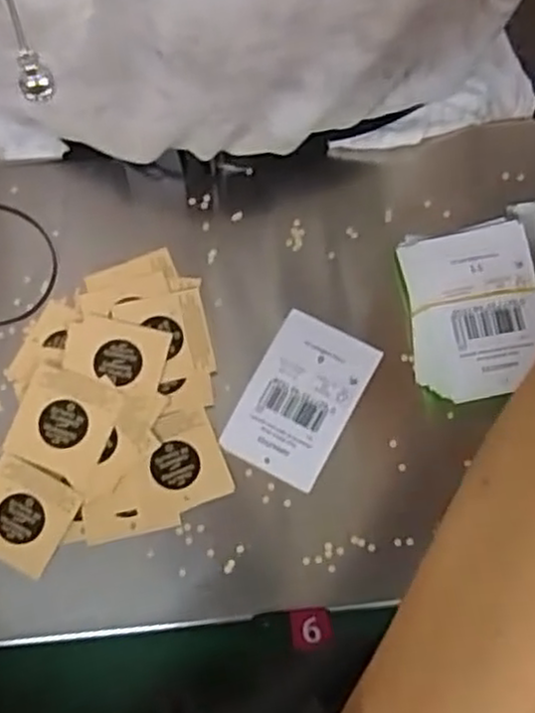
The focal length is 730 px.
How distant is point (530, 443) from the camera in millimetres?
198

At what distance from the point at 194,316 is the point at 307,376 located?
2.44 inches

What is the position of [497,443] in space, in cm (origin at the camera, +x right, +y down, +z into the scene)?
(6.7, 2.6, 20.9)

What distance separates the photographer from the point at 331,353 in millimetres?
350

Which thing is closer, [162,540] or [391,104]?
[391,104]

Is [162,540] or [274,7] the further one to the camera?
[162,540]

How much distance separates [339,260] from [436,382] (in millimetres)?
132

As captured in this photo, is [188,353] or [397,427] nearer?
[188,353]

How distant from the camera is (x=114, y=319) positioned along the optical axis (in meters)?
0.354

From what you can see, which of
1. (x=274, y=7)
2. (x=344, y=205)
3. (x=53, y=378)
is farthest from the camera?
(x=344, y=205)

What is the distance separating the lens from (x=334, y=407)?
34.0 centimetres

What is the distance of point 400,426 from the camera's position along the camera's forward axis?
1.612 ft

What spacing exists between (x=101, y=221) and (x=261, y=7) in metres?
0.259

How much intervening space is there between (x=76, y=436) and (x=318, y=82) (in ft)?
0.619

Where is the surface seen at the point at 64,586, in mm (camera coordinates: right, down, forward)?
(-140, 159, 486)

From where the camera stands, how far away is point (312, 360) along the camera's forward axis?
348 mm

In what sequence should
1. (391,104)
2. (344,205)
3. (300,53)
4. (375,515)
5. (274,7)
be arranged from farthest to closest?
(375,515) > (344,205) > (391,104) > (300,53) > (274,7)

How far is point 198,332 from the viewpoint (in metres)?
0.350

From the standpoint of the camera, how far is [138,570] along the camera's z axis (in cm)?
49.0

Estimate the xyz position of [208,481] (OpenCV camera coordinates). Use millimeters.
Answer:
(-27, 58, 331)

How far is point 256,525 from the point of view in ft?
1.644

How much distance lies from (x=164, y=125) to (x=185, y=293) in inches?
4.01

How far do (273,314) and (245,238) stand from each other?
2.44 inches
